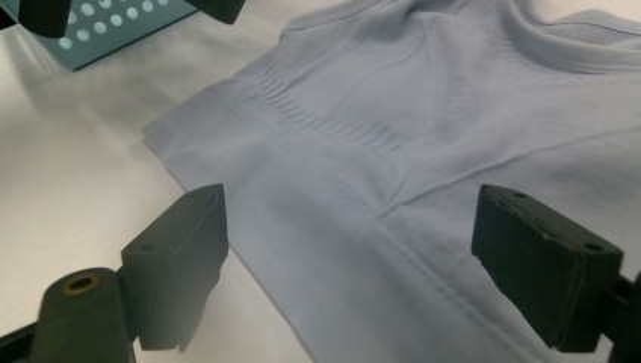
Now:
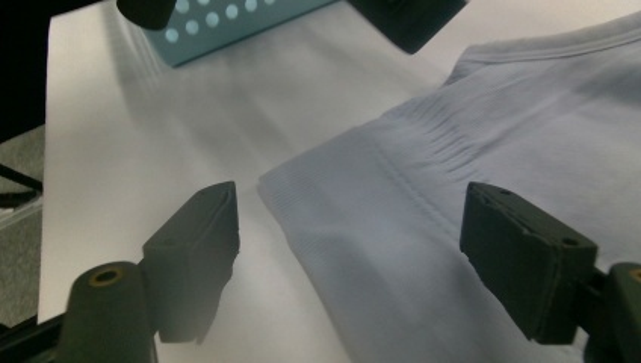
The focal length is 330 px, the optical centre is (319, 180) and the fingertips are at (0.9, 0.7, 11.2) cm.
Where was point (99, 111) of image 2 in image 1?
[7, 112]
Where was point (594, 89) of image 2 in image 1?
[363, 35]
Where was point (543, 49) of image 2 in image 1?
[330, 14]
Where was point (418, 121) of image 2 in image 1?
[254, 73]
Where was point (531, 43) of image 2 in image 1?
[323, 11]
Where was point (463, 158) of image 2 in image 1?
[280, 89]
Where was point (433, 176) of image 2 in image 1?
[258, 103]
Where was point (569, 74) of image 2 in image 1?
[348, 28]
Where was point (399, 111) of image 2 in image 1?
[245, 69]
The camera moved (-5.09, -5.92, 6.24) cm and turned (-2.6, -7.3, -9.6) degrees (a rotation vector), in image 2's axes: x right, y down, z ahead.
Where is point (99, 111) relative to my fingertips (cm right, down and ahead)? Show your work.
In image 1: (7, 112)
Lens distortion: small
With the camera's turn undone = (7, 112) rotated by (2.6, 7.3, 9.6) degrees = (90, 60)
Parallax in y = 60 - 111 = -51 px
Pixels from centre = 60 - 180 = -120 px
Depth = (focal length · move down - pixels from centre · move ahead) / parallax = (330 · (-5.92) - (-120) · 6.24) / (-51) = (-1953.6 - (-748.8)) / (-51) = -1204.8 / (-51) = 23.6 cm
Right of the camera ≈ -16.0 cm
Down from the camera ≈ -5.0 cm
Offset = (right, down, depth) - fingertips = (-16.0, -5.0, 23.6) - (0.9, 0.7, 11.2) = (-16.9, -5.7, 12.4) cm
Between the fingers? no
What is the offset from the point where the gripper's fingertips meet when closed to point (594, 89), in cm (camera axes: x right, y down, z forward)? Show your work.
In image 1: (363, 35)
Lens distortion: small
With the camera's turn undone = (363, 35) rotated by (2.6, 7.3, 9.6) degrees = (434, 26)
Parallax in x = 434 - 594 = -160 px
Pixels from centre = 434 - 319 = 115 px
Depth = (focal length · move right - pixels from centre · move ahead) / parallax = (330 · (-5.09) - 115 · 6.24) / (-160) = (-1679.7 - 717.6) / (-160) = -2397.3 / (-160) = 15.0 cm
Right of the camera = (x - centre x) · depth / focal length = (594 - 319) · 15.0 / 330 = 12.5 cm
Down from the camera = (y - centre y) · depth / focal length = (89 - 180) · 15.0 / 330 = -4.1 cm
Offset = (right, down, depth) - fingertips = (12.5, -4.1, 15.0) - (0.9, 0.7, 11.2) = (11.6, -4.8, 3.8) cm
Between the fingers? no
